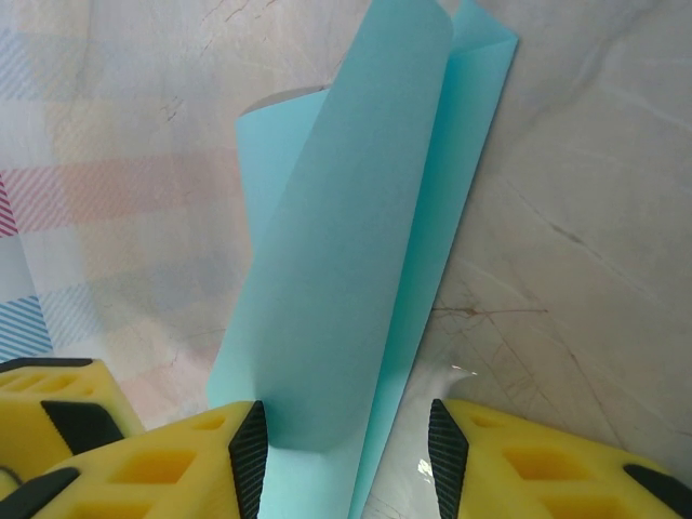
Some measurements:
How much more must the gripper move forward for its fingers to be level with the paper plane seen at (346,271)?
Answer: 6 mm.
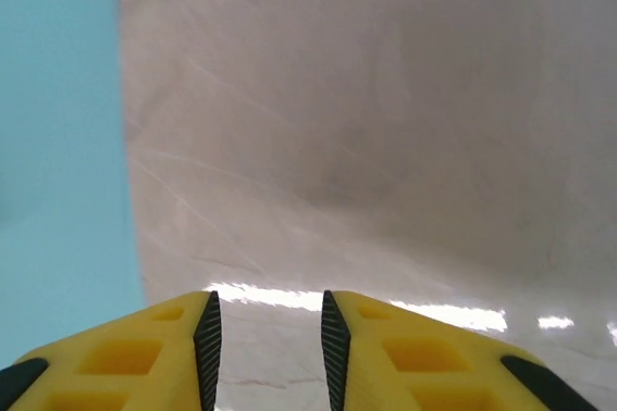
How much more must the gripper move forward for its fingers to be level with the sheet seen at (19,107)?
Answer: 71 mm.
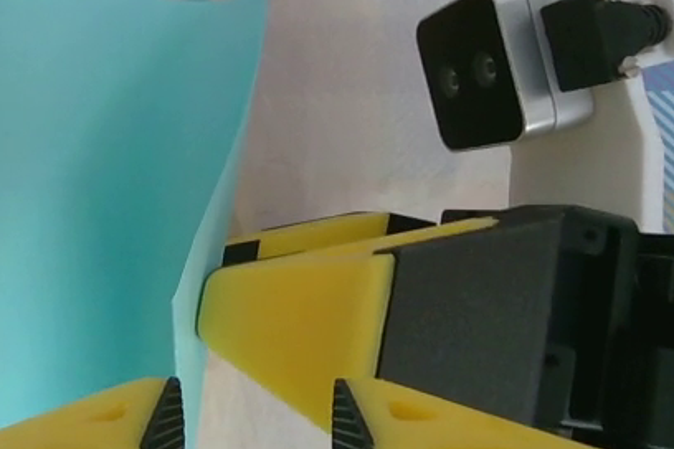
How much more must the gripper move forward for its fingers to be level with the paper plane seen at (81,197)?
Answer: 56 mm.
